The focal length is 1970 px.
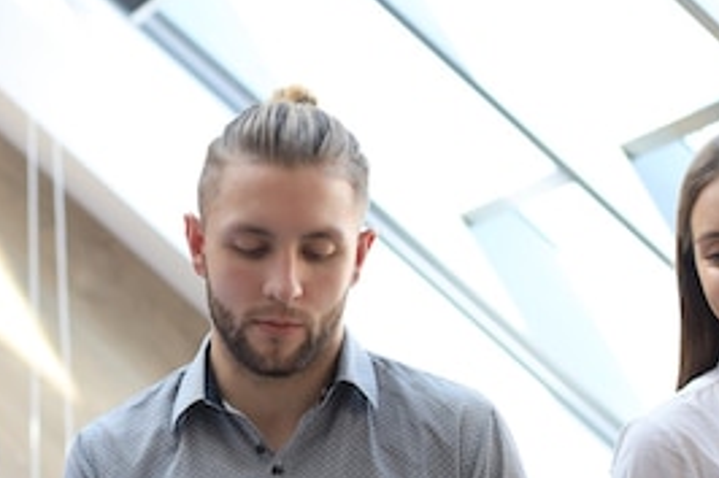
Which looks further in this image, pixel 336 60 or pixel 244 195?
pixel 336 60

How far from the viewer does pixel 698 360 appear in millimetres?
2825

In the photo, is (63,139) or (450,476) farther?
(63,139)

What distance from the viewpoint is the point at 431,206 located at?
4841 mm

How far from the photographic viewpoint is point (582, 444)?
4.99 meters

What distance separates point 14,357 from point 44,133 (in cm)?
55

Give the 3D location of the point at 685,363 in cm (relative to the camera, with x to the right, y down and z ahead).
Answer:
(46, 18, 284)

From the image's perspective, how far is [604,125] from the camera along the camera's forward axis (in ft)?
13.8

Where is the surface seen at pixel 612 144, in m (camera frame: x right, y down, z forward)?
(0.53, -0.20, 4.23)

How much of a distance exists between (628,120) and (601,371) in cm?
87

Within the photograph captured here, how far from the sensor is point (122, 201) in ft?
15.5

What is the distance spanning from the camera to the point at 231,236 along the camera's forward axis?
226 cm

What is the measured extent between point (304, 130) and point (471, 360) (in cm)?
275

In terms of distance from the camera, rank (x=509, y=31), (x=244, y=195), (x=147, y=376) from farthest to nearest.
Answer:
(x=147, y=376) > (x=509, y=31) > (x=244, y=195)

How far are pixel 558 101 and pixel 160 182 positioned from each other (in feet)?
3.46

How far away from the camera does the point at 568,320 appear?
4798mm

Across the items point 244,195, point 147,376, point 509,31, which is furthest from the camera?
point 147,376

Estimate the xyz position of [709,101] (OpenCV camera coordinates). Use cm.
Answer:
(68, -27, 395)

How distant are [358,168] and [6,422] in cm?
259

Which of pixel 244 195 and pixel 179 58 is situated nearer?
pixel 244 195

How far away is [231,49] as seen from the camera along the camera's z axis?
4.92 m

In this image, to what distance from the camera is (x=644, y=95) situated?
408 cm

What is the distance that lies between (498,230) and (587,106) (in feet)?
2.26
